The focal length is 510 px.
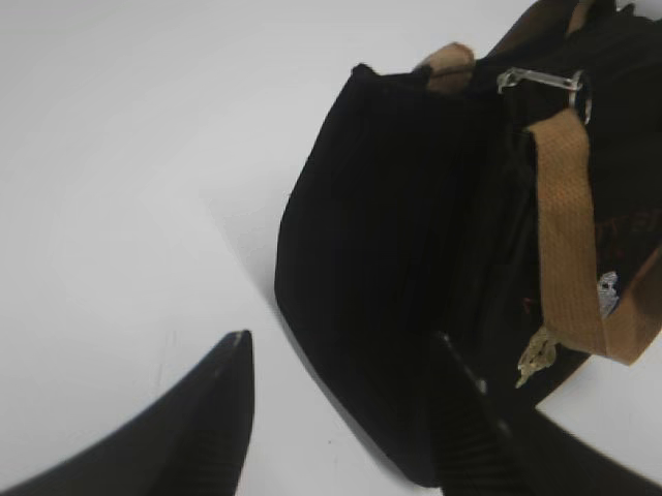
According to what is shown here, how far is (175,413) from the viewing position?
0.081m

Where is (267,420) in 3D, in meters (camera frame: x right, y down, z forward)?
(-0.029, 0.080, 0.218)

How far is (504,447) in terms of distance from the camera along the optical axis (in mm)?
74

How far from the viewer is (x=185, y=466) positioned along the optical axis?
0.069m

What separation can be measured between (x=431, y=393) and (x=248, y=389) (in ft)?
0.132

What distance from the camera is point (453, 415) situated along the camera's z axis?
0.098m

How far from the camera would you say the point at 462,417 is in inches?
3.64

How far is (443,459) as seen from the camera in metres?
0.104

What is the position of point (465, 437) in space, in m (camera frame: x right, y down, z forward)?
(0.023, 0.036, 0.091)

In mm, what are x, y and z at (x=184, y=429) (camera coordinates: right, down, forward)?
(-22, 29, 76)

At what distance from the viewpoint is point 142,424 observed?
7.7cm

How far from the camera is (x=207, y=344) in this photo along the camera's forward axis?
0.230m

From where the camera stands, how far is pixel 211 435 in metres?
0.083

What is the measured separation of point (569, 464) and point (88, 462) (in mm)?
64
